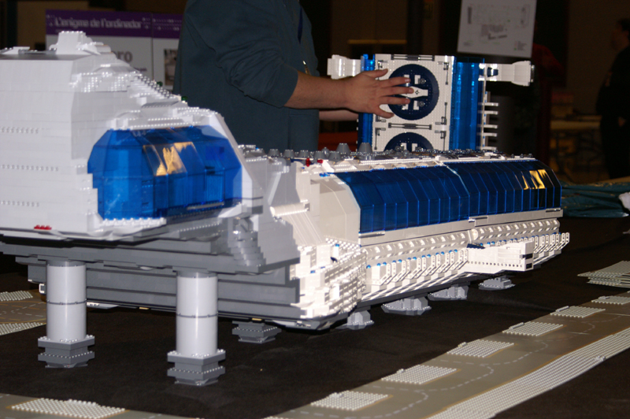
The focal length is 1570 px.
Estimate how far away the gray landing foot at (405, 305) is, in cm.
311.8
